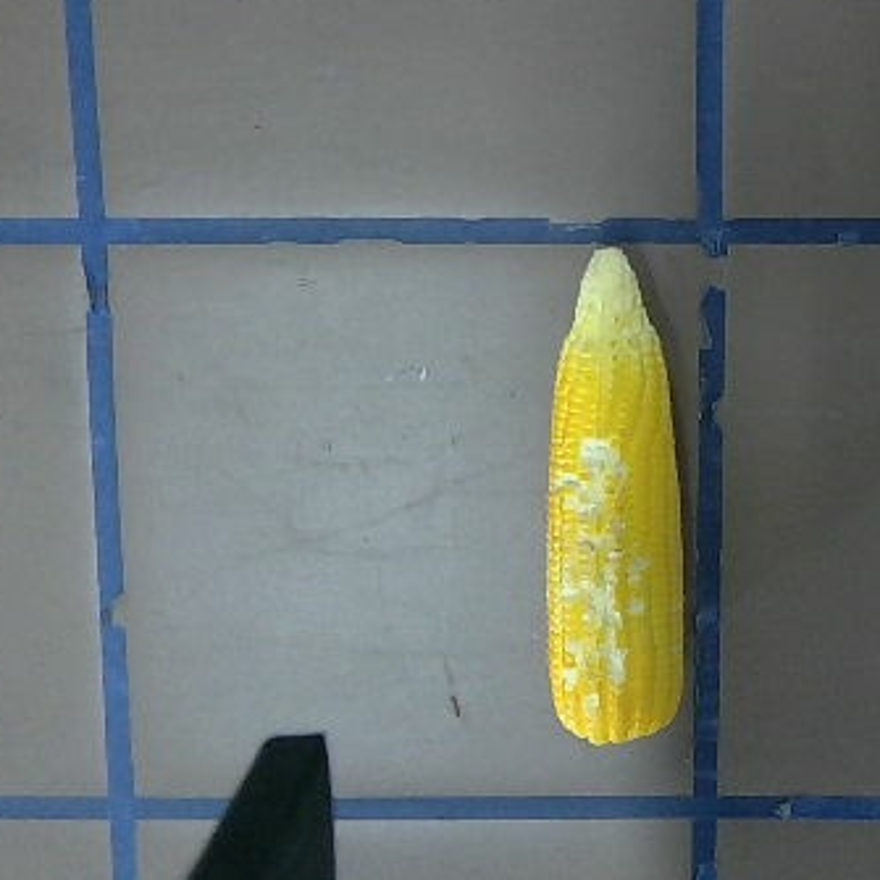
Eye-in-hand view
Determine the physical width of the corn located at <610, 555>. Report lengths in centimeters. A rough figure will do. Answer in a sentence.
The width across the corn located at <610, 555> works out to 5 cm.

